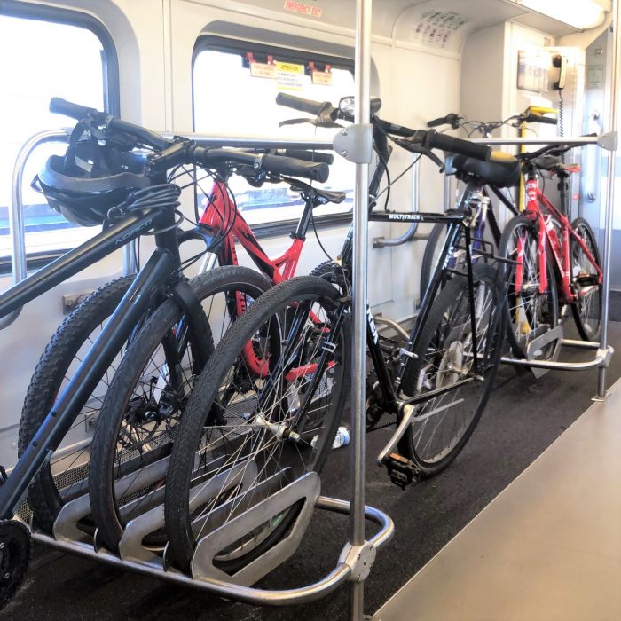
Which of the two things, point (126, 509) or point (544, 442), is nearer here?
point (126, 509)

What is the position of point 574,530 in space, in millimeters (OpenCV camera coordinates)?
(914, 761, 2330)

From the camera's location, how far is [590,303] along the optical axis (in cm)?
477

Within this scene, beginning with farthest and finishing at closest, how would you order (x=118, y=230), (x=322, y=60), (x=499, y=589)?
(x=322, y=60), (x=499, y=589), (x=118, y=230)

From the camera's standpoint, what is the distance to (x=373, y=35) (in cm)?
390

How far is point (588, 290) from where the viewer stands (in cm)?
439

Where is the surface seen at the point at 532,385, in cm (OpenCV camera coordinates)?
(129, 44, 391)

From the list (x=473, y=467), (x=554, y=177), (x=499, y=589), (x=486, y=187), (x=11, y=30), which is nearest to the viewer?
(x=499, y=589)

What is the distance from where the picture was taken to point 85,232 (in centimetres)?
281

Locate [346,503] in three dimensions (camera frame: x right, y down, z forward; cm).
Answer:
(11, 58, 203)

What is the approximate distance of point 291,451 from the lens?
8.20ft

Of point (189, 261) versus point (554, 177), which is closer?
point (189, 261)

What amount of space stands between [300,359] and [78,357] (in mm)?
872

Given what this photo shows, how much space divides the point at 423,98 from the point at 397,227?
2.85ft

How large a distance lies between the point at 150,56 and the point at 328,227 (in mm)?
1567

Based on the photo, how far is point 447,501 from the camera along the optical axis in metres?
2.61

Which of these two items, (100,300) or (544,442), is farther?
(544,442)

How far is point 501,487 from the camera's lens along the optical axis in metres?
2.71

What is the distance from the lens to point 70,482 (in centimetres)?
240

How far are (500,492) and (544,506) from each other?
19 centimetres

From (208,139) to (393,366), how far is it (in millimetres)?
1104

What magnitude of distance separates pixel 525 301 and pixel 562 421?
2.49 feet

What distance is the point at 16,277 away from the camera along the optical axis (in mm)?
2068
